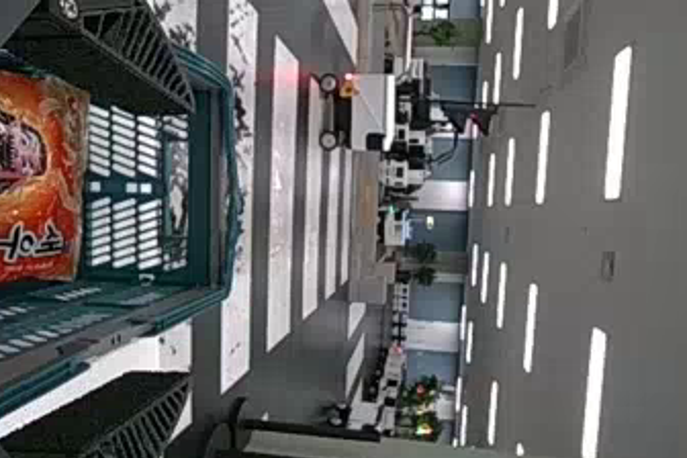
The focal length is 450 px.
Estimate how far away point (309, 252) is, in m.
4.24
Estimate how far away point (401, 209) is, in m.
9.64
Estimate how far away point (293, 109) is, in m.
3.53
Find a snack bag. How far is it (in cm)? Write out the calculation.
Pixel: (35, 107)
Edge pixels: (37, 78), (37, 279)
Size in pixels = 279 - 78 = 201 px
Real size ≈ 15.1 cm
Distance from the camera = focal length × real size / size in pixels = 450 × 15.1 / 201 = 33.8 cm
